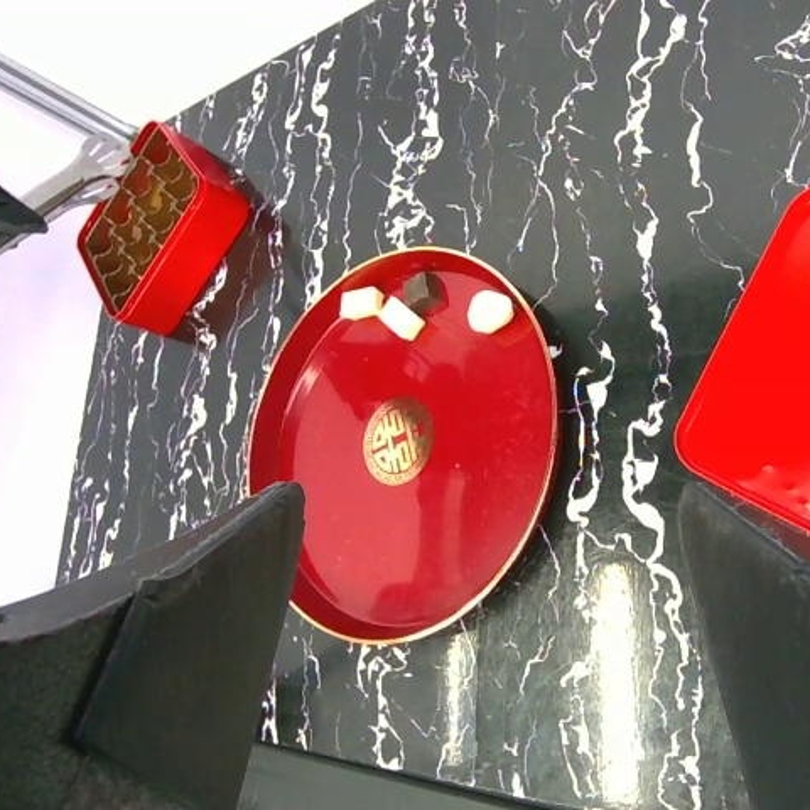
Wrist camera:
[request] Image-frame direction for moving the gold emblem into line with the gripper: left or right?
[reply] Right.
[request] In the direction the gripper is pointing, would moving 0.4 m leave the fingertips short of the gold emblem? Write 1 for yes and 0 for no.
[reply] 0
